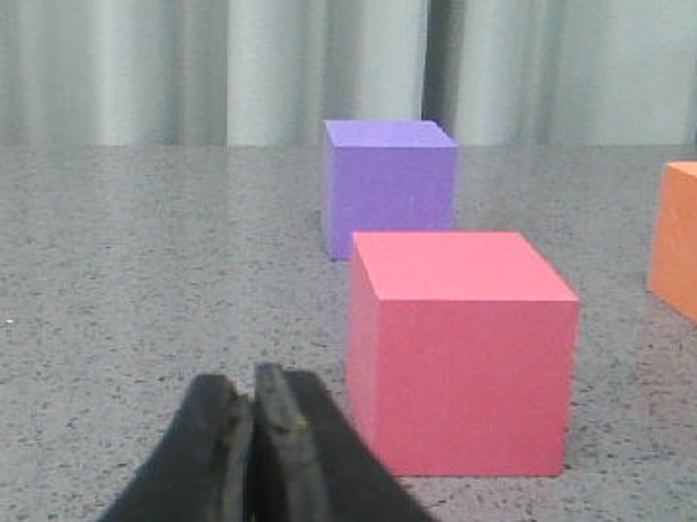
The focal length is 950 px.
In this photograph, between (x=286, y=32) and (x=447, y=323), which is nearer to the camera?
(x=447, y=323)

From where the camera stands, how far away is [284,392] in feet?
0.365

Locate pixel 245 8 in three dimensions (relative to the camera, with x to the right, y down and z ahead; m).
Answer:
(-0.073, -0.181, 0.673)

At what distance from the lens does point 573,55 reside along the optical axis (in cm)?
75.4

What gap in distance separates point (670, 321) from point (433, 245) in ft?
0.511

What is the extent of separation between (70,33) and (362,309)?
46.1cm

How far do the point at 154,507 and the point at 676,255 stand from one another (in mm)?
396

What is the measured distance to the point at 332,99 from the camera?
735 mm

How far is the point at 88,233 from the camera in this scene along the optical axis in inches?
19.98

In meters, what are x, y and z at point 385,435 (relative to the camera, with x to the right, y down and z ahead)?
(0.011, 0.054, 0.302)

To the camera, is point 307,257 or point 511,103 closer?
point 307,257

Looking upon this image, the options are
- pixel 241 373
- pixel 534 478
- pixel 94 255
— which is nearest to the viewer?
pixel 534 478

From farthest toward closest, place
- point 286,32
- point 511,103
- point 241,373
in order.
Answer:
point 511,103
point 286,32
point 241,373

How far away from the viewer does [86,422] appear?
325mm

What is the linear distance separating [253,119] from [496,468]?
1.455 ft

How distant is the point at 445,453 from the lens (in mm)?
306

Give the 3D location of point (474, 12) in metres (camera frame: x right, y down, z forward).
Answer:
(0.092, -0.183, 0.706)

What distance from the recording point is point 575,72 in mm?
758

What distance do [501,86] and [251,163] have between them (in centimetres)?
20.9

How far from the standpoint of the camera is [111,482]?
29.3cm

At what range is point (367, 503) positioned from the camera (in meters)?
0.086

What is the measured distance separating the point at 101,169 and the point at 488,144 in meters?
0.293
